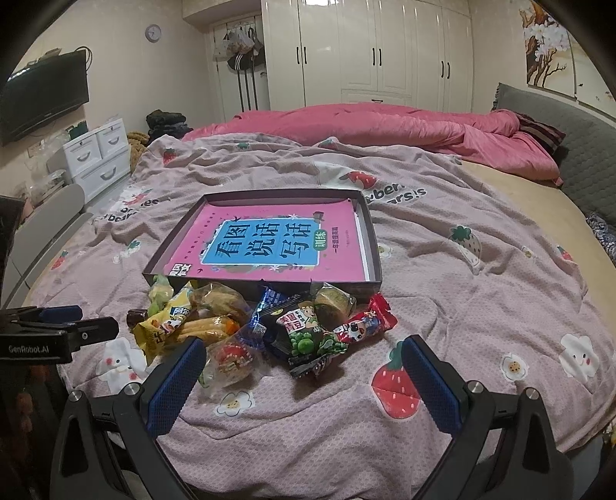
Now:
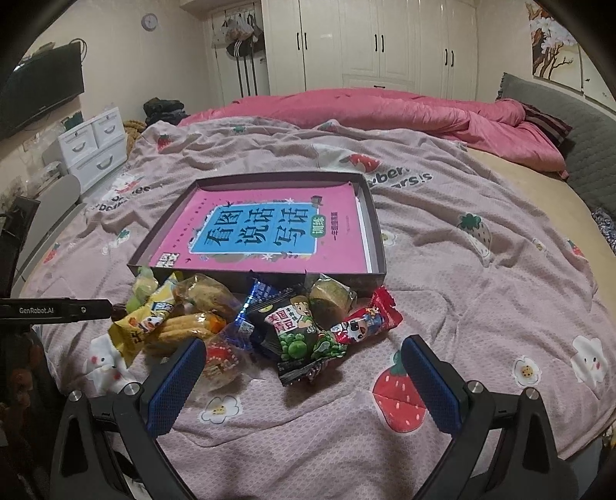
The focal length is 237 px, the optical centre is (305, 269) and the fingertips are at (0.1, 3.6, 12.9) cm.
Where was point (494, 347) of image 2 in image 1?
[482, 346]
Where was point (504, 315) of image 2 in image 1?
[492, 317]
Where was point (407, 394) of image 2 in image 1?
[402, 385]
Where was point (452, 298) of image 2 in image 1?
[442, 303]
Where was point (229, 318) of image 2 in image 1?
[241, 321]
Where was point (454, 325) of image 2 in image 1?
[444, 327]
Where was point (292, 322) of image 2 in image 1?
[300, 323]
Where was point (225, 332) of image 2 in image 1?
[240, 333]
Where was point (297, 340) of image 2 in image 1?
[305, 338]
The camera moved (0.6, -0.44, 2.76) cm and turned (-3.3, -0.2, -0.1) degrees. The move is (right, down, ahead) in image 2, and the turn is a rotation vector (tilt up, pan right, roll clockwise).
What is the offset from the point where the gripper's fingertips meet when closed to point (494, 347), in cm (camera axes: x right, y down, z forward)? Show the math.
Same point in image 1: (482, 346)
Lens distortion: too large to triangulate
Depth ≈ 16.2 cm
Right of the camera ≈ 18.0 cm
Down from the camera ≈ 7.5 cm
Offset = (right, down, depth) − fingertips = (18.0, 7.5, 16.2) − (0.1, 3.6, 12.9) = (17.9, 3.9, 3.3) cm
Between the fingers? no
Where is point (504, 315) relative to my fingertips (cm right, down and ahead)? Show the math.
Same point in image 1: (492, 317)
Lens distortion: too large to triangulate
Depth ≈ 17.8 cm
Right of the camera ≈ 20.9 cm
Down from the camera ≈ 4.9 cm
Offset = (right, down, depth) − fingertips = (20.9, 4.9, 17.8) − (0.1, 3.6, 12.9) = (20.8, 1.3, 4.9) cm
Between the fingers? no
